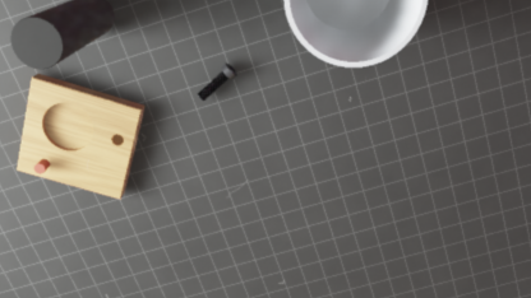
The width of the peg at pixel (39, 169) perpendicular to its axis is 0.6 centimeters.
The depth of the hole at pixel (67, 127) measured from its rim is 0.4 centimeters.
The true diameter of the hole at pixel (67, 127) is 2.9 centimeters.
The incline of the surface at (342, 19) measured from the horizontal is 0 deg.
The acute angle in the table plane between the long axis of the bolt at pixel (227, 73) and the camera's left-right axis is 43 deg.
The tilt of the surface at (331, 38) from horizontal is 77 deg.
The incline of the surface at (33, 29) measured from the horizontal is 0 deg.
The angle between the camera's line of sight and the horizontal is 70 deg.
